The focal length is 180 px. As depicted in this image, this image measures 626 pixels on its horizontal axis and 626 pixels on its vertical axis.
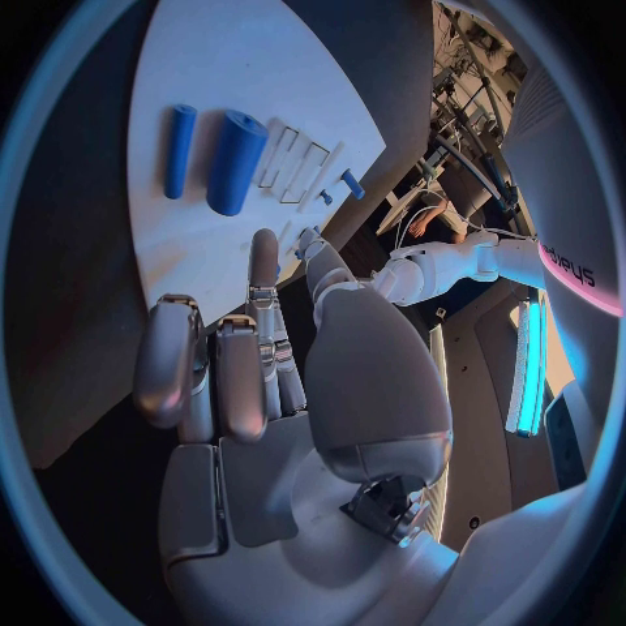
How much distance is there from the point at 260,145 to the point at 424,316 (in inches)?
126.60

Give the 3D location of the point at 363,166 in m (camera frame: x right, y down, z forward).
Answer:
(0.106, -0.227, 0.285)

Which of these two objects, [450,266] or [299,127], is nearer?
[299,127]

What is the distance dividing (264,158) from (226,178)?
5.0cm

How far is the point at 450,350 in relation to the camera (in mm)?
2012

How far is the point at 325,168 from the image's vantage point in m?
0.212

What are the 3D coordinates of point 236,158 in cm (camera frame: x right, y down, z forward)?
(-4.6, -7.9, 9.1)

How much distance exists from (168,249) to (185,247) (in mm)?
18

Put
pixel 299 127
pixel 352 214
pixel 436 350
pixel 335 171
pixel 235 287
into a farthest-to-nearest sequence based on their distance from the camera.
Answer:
pixel 436 350 → pixel 352 214 → pixel 235 287 → pixel 335 171 → pixel 299 127

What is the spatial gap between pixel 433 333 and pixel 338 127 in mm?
3203

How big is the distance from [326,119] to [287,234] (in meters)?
0.168

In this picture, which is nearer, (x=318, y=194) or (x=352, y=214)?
(x=318, y=194)

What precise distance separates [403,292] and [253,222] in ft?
1.041

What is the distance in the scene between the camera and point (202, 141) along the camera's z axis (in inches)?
3.39

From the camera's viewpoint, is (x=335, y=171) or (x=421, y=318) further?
(x=421, y=318)

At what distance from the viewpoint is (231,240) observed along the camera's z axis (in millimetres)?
195

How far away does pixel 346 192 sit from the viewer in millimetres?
328

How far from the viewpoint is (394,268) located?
1.150 ft

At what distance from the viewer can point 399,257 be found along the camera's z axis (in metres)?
0.362

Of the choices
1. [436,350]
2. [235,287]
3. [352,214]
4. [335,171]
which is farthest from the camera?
[436,350]

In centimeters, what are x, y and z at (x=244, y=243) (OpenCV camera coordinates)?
(-8.6, -7.5, 22.0)

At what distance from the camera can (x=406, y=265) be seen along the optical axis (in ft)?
1.122

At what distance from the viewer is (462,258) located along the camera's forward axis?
35.4 centimetres
